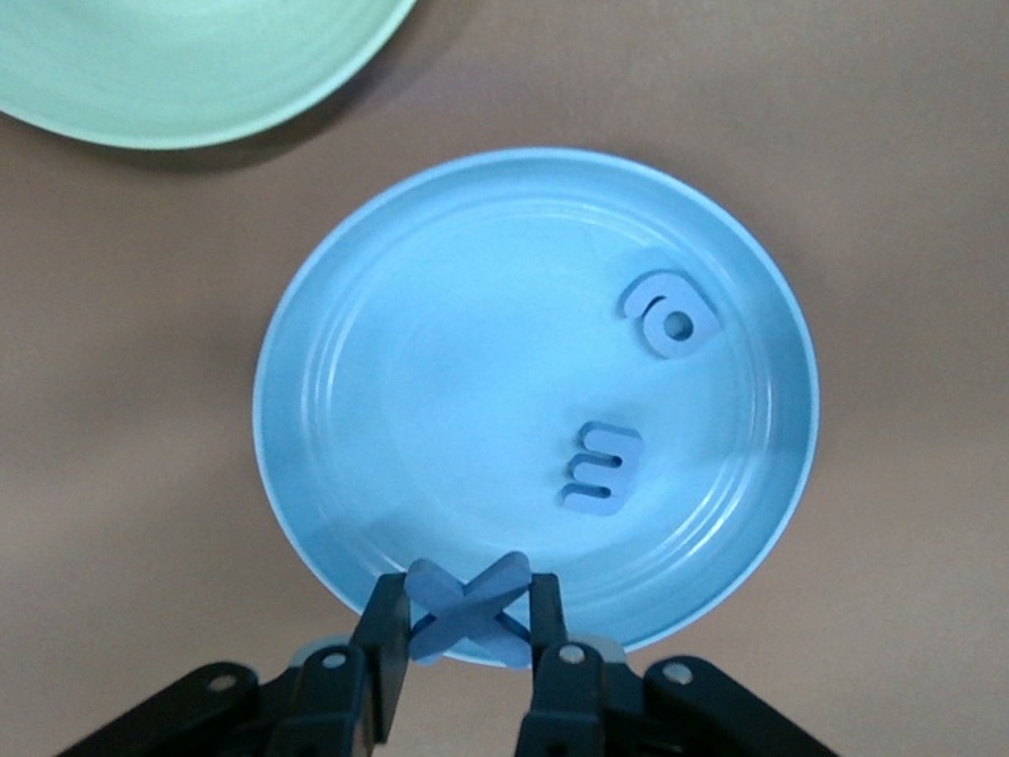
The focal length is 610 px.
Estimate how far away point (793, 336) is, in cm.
20.4
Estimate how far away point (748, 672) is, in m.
0.280
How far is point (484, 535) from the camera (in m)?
0.250
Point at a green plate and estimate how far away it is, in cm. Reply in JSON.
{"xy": [152, 74], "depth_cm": 18.9}
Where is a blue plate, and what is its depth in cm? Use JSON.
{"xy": [450, 338], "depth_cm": 22.2}
